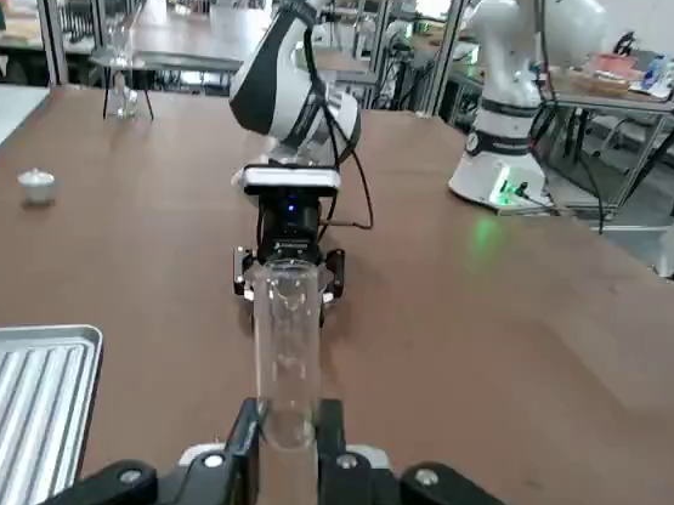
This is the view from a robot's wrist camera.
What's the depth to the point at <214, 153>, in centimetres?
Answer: ~104.8 cm
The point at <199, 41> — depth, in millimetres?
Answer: ~2290 mm
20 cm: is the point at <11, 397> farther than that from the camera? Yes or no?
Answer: yes
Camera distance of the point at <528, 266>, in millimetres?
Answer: ~812 mm
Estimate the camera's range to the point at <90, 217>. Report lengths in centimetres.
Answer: ~73.7 cm
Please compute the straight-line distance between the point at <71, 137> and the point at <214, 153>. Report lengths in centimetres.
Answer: ~31.1 cm
